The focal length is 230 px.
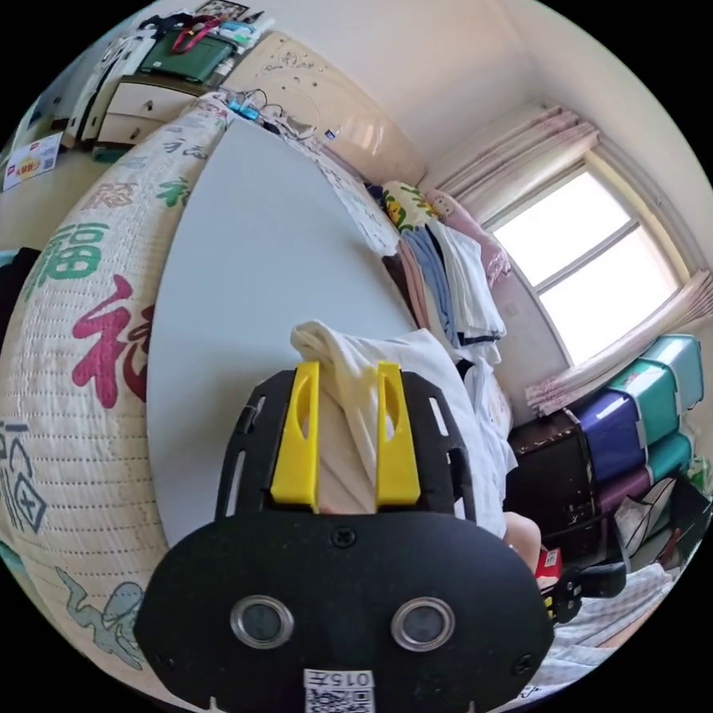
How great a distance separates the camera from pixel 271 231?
25.9 centimetres

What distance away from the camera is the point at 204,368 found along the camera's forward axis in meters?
0.126

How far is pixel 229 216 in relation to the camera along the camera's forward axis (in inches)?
8.46

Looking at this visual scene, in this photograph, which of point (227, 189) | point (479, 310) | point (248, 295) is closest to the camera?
point (248, 295)

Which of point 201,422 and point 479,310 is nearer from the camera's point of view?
point 201,422

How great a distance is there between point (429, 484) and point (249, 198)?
0.390 meters

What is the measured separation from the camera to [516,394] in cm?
132.2

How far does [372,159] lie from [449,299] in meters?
1.780

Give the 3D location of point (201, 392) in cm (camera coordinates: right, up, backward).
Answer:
(-9.4, -2.2, -11.8)

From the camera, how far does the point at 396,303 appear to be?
18.20 inches

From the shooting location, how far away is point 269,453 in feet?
0.230

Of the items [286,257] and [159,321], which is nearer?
[159,321]

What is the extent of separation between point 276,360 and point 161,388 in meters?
0.088

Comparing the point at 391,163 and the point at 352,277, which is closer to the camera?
the point at 352,277

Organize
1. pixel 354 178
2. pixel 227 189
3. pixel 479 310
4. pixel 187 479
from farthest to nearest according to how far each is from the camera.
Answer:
pixel 354 178
pixel 479 310
pixel 227 189
pixel 187 479

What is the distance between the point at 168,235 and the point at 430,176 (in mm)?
2345

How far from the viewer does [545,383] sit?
3.778 feet

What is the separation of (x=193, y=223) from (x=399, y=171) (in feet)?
7.149

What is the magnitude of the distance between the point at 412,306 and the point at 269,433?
19.76 inches

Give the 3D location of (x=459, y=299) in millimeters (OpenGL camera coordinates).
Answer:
(236, 130, -482)

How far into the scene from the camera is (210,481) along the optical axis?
0.096m

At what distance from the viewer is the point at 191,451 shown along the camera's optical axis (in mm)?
98

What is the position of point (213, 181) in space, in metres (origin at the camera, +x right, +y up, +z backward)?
(-0.202, 0.250, -0.225)
